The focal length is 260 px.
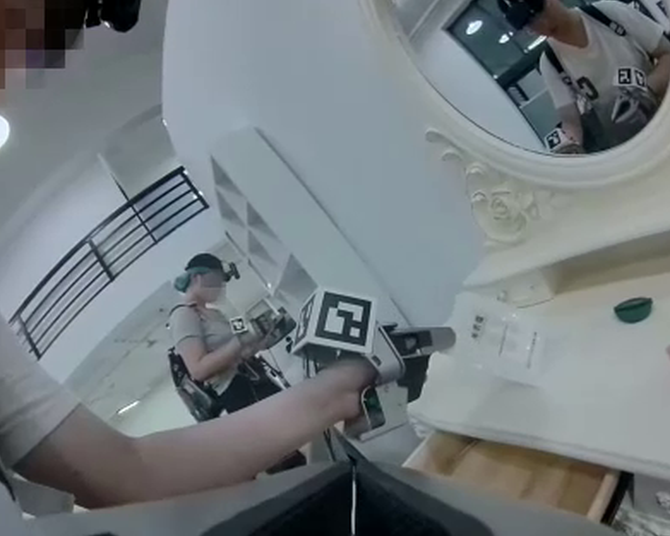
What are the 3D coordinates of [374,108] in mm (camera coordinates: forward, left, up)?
(687, -99, 442)

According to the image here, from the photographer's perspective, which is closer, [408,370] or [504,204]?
[408,370]

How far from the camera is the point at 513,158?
0.437 metres

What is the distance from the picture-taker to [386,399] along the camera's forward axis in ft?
0.789

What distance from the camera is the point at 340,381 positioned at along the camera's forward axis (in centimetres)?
24.8

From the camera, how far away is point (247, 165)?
121.4 centimetres

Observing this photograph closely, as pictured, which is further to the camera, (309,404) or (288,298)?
(288,298)

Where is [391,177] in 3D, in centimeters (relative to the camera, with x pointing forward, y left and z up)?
(79.3, -16.8, 28.3)

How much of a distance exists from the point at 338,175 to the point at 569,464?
1060 millimetres

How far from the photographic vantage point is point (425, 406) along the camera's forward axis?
394mm

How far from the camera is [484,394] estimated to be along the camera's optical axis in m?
0.321

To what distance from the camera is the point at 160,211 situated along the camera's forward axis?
3.392 m

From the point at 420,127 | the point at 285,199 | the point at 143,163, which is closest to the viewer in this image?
the point at 420,127

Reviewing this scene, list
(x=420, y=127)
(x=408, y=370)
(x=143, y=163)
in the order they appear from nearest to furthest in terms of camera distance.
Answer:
(x=408, y=370) < (x=420, y=127) < (x=143, y=163)

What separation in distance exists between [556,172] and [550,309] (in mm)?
252

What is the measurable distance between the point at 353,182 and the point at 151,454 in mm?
948

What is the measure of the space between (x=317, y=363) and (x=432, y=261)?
0.680 metres

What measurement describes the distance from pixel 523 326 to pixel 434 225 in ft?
1.640

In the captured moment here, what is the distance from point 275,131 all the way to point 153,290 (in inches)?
109.35

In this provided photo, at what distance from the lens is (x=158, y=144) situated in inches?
144.52

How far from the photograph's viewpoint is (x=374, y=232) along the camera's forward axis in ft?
3.375

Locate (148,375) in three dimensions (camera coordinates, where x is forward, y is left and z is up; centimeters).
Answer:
(330.8, 293.1, -149.2)

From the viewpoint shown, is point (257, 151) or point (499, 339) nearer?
point (499, 339)
